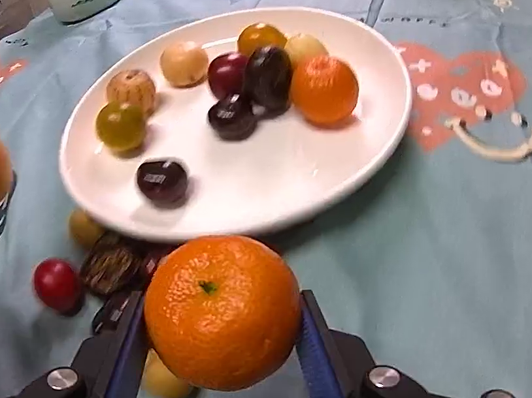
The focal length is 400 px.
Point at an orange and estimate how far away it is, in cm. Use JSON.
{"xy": [221, 305], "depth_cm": 9.6}
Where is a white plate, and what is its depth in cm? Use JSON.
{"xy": [268, 182], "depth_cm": 24.6}
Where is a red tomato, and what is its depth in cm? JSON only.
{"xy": [57, 285], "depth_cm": 21.4}
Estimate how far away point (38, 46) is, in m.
0.549
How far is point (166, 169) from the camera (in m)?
0.241
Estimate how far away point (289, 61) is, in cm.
26.7
